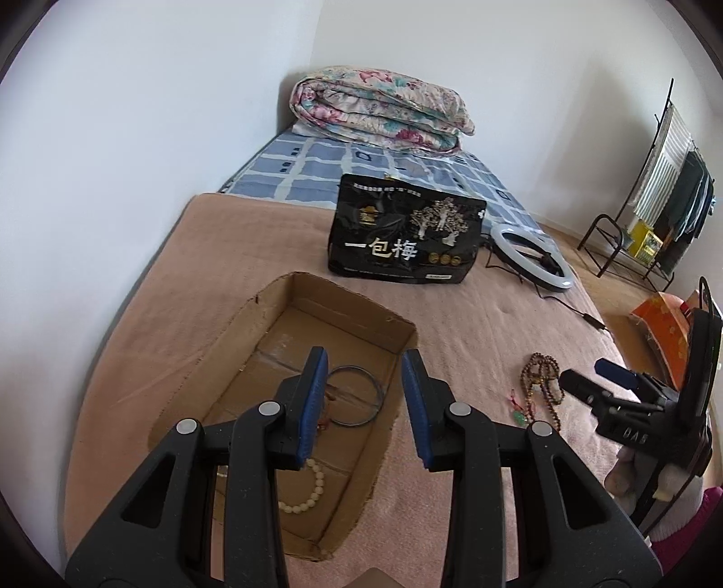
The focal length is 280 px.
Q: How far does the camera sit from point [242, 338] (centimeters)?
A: I'd estimate 26.8 centimeters.
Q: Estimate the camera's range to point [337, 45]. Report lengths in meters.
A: Its depth is about 1.038 meters.
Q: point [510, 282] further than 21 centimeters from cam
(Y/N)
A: Y
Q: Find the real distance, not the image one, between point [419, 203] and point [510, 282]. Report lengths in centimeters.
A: Roughly 28.3 centimeters.
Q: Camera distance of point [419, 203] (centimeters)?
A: 38.5 centimeters or so.
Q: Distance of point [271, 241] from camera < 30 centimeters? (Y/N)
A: N
